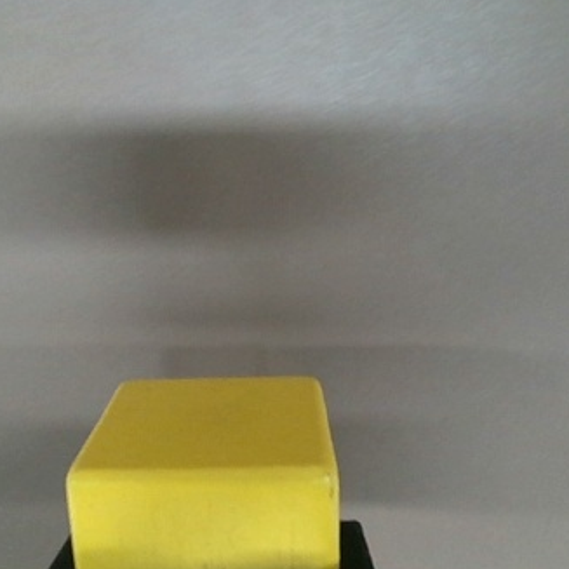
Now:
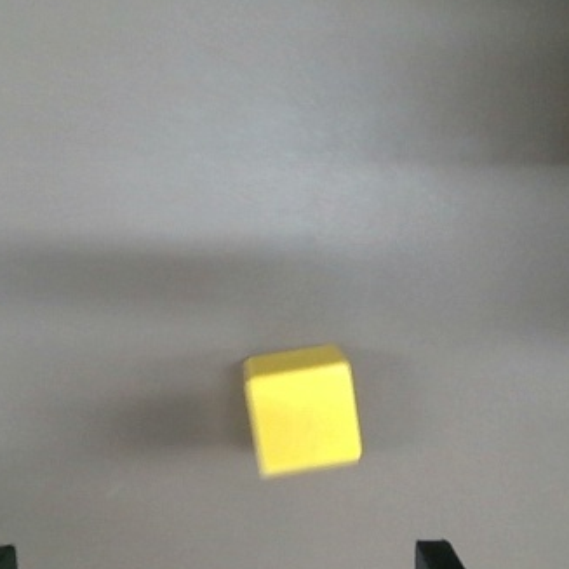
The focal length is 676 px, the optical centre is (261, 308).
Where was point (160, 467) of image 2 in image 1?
[17, 506]
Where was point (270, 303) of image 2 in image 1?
[173, 221]
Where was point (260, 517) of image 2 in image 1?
out of view
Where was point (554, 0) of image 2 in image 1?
out of view
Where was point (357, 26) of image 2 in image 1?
out of view
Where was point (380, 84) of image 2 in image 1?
out of view
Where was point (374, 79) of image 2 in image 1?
out of view
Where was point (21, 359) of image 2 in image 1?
out of view
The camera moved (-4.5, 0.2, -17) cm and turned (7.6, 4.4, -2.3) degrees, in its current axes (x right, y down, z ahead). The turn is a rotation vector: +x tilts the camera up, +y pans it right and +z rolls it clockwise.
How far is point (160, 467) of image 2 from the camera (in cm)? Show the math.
Same point in image 1: (17, 506)
Lens distortion: small
Corrected for the turn = (17, 506) rotated by (-7.6, -4.4, 2.3) degrees = (-68, 604)
Disparity in x = -68 - 160 = -228 px
Pixels from centre = -68 - 261 = -329 px
Depth = (focal length · move right - pixels from centre · move ahead) / disparity = (676 · (-4.5) - (-329) · (-17)) / (-228) = (-3042 - 5593) / (-228) = -8635 / (-228) = 37.9 cm
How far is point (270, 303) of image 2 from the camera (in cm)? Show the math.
Same point in image 1: (173, 221)
Lens distortion: small
Corrected for the turn = (173, 221) rotated by (-7.6, -4.4, 2.3) degrees = (122, 306)
Disparity in x = 122 - 270 = -148 px
Pixels from centre = 122 - 261 = -139 px
Depth = (focal length · move right - pixels from centre · move ahead) / disparity = (676 · (-4.5) - (-139) · (-17)) / (-148) = (-3042 - 2363) / (-148) = -5405 / (-148) = 36.5 cm
